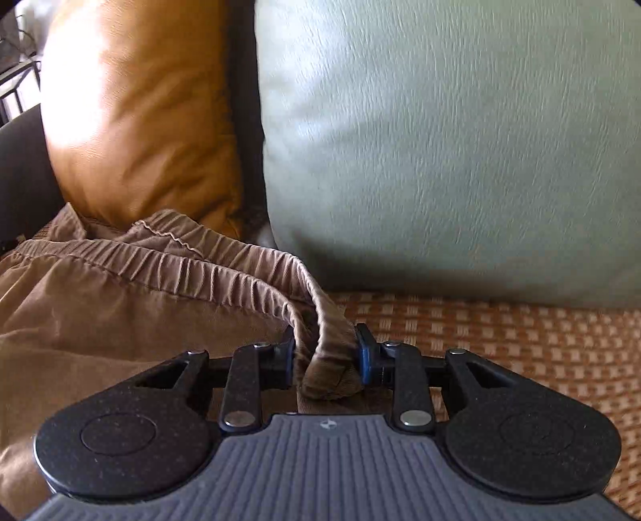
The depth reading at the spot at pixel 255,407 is 6cm.
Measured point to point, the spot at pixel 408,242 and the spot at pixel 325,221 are 5cm apart.
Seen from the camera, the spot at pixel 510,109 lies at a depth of 11cm.
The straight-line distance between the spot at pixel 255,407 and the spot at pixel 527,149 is 16cm.
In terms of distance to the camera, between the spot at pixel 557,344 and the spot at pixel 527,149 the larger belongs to the spot at pixel 557,344.
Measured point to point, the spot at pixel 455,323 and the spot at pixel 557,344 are 8cm apart.
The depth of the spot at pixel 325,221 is 19cm.
